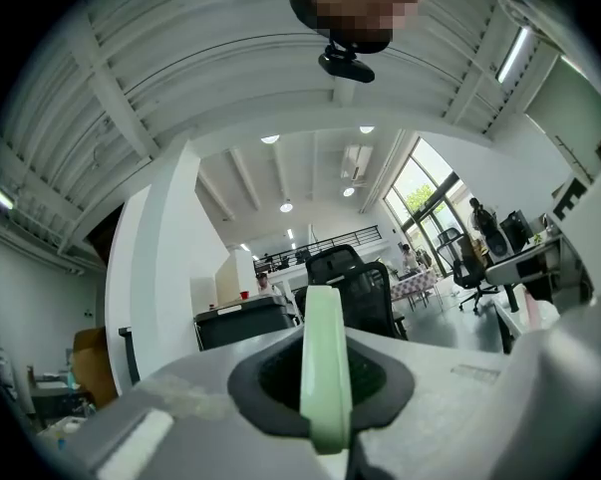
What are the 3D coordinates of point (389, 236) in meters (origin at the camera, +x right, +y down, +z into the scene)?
(3.829, -0.189, 5.897)

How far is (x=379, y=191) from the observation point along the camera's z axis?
5760 millimetres

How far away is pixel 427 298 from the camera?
2.548 meters

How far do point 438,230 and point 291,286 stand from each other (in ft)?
18.405

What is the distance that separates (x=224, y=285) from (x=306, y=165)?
4538mm

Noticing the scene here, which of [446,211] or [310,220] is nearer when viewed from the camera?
[446,211]

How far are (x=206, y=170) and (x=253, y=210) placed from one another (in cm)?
246.7

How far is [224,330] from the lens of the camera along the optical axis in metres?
0.667

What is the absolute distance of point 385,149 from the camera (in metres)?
4.096

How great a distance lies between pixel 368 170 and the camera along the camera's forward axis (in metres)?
5.335

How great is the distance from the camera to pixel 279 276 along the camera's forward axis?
5.817m

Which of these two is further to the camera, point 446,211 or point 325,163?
point 325,163

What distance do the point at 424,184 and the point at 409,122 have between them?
3.822 m

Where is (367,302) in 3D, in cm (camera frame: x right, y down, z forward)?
(34.1, 31.9, 69.0)

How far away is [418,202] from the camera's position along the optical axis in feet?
14.332

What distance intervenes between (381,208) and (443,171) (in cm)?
316.9

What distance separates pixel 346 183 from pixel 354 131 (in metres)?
2.186

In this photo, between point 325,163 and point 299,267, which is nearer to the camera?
point 325,163

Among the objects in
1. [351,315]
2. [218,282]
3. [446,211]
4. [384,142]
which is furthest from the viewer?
[384,142]

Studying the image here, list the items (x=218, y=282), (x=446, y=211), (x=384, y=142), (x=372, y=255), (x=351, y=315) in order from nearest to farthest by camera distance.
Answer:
(x=351, y=315)
(x=218, y=282)
(x=446, y=211)
(x=384, y=142)
(x=372, y=255)

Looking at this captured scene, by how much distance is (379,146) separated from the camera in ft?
13.992

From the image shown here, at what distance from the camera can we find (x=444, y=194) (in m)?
3.285

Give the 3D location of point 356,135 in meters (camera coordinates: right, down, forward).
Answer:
(1.711, -3.350, 4.103)
